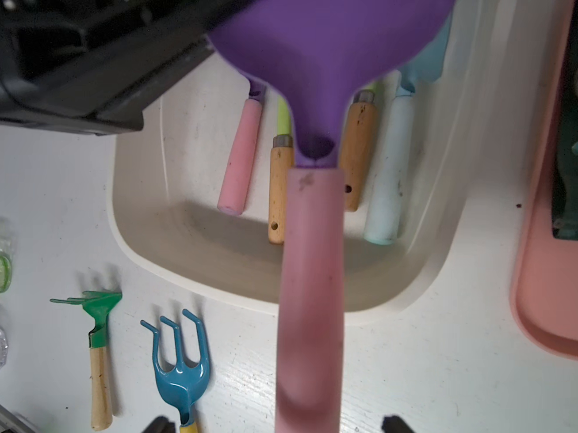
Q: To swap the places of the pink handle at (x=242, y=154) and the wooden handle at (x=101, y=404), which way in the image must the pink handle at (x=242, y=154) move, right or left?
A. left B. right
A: A
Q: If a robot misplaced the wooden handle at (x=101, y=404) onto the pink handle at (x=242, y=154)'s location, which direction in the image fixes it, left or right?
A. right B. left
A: B
